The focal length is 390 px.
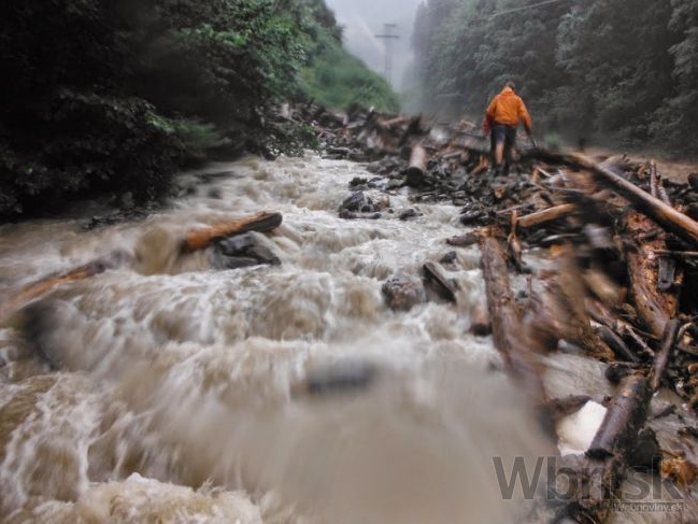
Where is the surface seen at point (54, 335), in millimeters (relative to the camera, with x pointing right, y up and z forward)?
(-2307, -572, 3046)

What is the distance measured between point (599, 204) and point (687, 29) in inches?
423

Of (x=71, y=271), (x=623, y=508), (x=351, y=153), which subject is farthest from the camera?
(x=351, y=153)

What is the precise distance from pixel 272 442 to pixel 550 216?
427cm

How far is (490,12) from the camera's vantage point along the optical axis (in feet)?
86.8

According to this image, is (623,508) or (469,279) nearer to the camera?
(623,508)

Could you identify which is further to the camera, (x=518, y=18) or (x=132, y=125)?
(x=518, y=18)

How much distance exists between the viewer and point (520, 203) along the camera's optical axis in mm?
5714

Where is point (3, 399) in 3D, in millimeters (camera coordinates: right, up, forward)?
(-2166, -863, 2441)

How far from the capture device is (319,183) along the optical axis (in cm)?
802

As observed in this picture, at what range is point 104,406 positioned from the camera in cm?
249

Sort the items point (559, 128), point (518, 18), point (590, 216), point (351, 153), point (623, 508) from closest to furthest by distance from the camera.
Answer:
point (623, 508), point (590, 216), point (351, 153), point (559, 128), point (518, 18)

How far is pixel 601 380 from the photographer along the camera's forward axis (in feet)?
9.24

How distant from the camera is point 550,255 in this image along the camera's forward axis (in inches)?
176

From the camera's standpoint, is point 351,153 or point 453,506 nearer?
point 453,506

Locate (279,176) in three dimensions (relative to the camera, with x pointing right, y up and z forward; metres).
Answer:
(-1.43, 1.74, 7.98)

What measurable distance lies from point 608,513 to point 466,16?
120ft

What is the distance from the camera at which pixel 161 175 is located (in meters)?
5.64

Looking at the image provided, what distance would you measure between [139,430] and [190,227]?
2960 millimetres

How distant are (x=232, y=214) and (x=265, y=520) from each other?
4.54 meters

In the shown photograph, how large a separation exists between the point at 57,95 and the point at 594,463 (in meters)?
5.87

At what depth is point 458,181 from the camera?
7792mm

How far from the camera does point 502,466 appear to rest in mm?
2163
